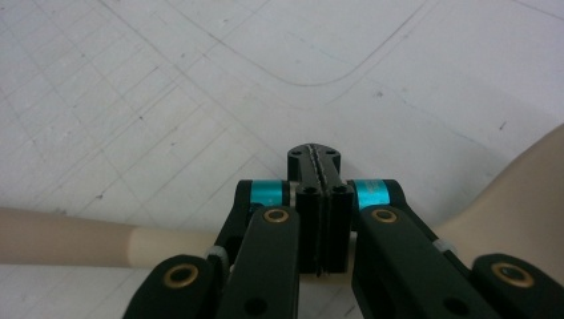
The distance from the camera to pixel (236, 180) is 117 mm.
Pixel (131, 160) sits 130 mm from the camera.
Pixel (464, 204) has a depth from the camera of 91 mm.
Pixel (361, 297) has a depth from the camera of 72 mm.
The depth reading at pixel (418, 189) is 103 mm.
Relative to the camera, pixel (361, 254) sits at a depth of 69 mm.
